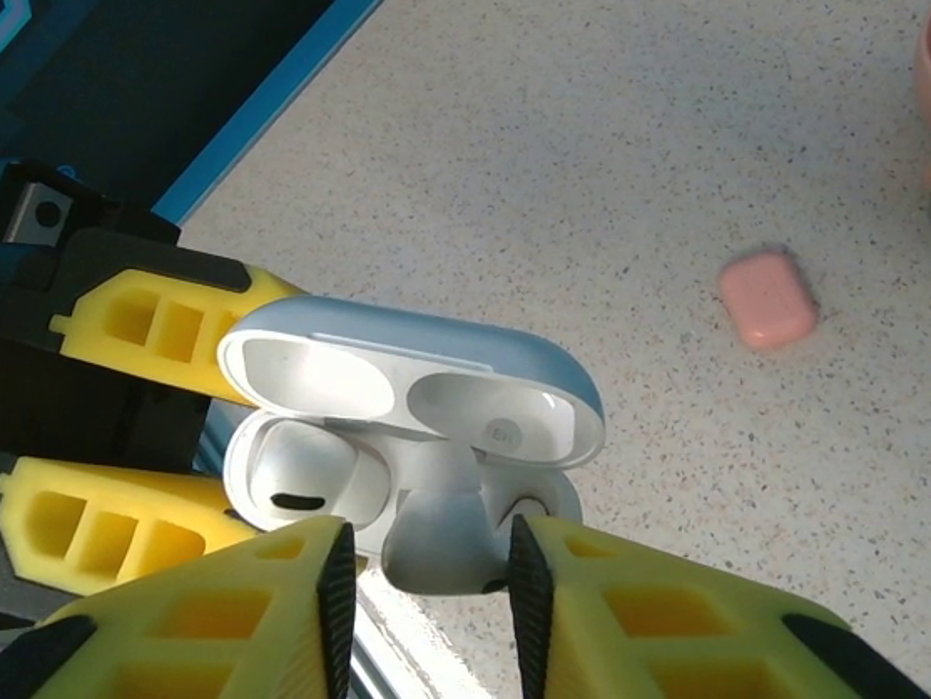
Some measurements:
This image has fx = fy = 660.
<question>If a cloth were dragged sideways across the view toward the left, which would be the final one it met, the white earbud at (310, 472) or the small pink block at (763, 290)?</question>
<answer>The white earbud</answer>
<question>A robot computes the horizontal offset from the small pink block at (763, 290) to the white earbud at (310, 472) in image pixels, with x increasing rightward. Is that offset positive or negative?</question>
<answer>Negative</answer>
